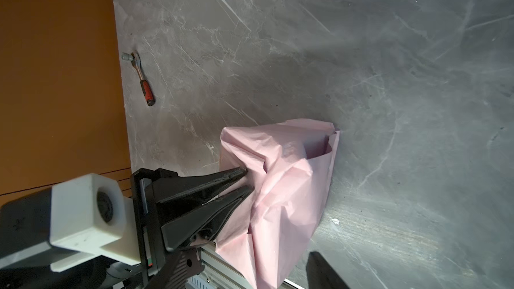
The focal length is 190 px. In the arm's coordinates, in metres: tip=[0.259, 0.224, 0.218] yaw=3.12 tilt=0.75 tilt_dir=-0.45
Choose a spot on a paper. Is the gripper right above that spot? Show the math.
Paper: at (287, 153)
Where the gripper would land: (310, 201)
Gap right in the image ≈ -0.014 m
Gap up in the image ≈ 0.039 m
Image right, in the arm's axes = (cos(yaw), sin(yaw)) = (cos(3.12), sin(3.12)) = (-1.000, 0.022)
Image up, in the arm's axes = (-sin(yaw), cos(yaw)) = (-0.022, -1.000)
Move = gap right * image right + gap up * image up = -0.014 * (-1.000, 0.022) + 0.039 * (-0.022, -1.000) = (0.013, -0.039) m
Target = tip + move = (0.259, 0.224) + (0.013, -0.039) = (0.272, 0.185) m
Distance to move = sqrt(0.013^2 + (-0.039)^2) = 0.041 m
Lined up (within 0.02 m)? 0.041 >= 0.02, so no
